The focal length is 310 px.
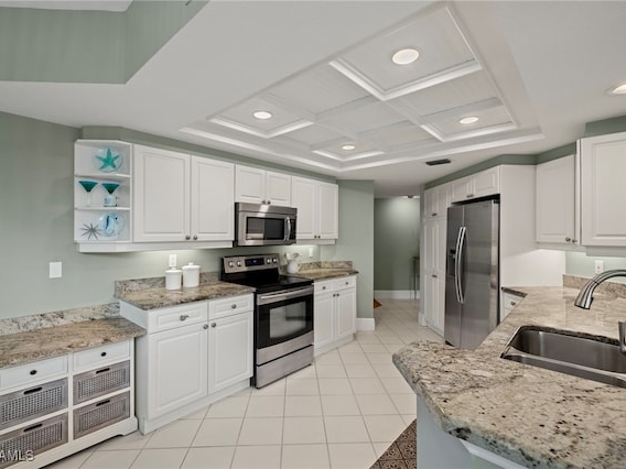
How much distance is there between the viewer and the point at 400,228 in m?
7.13

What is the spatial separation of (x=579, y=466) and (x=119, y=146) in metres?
3.03

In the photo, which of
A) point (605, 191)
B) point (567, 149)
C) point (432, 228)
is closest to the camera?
point (605, 191)

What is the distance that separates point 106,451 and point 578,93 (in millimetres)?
3751

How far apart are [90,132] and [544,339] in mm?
3448

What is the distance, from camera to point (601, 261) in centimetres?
273

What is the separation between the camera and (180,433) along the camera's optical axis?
2.26 m

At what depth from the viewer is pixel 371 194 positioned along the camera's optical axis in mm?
4703

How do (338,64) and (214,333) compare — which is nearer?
(338,64)

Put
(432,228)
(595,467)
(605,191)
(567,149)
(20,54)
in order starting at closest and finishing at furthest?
(595,467) < (20,54) < (605,191) < (567,149) < (432,228)

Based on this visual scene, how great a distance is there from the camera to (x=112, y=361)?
215cm

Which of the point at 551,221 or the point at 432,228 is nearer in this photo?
the point at 551,221

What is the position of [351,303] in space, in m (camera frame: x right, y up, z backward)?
(0.52, -0.94, -4.18)

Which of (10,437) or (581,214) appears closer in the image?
(10,437)

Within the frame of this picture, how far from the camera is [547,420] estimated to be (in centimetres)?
67

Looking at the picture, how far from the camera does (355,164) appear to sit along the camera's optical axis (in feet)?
12.9

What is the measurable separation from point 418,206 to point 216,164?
17.4ft

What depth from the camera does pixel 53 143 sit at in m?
2.32

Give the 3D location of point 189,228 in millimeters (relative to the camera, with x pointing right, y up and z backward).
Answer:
(-1140, 56, -2798)

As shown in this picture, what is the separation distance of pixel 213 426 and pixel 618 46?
10.7 ft

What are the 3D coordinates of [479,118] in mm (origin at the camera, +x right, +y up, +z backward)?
(1417, 988, -2609)

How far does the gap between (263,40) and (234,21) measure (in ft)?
0.51

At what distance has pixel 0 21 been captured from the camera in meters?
1.70
